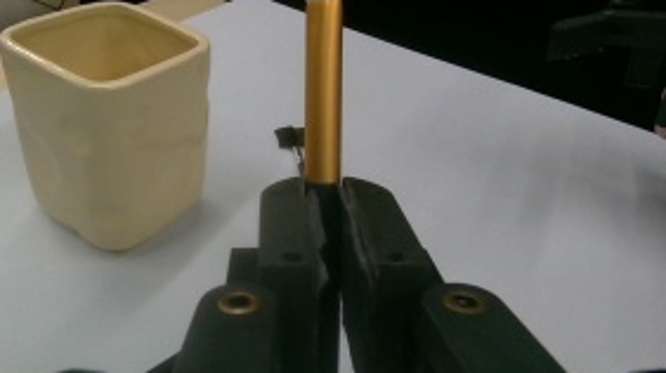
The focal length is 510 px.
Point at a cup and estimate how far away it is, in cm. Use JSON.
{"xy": [105, 119], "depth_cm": 22.7}
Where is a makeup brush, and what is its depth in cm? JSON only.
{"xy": [322, 83], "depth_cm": 9.0}
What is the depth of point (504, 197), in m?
0.38
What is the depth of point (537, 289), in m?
0.31
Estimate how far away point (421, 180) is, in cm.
38.4
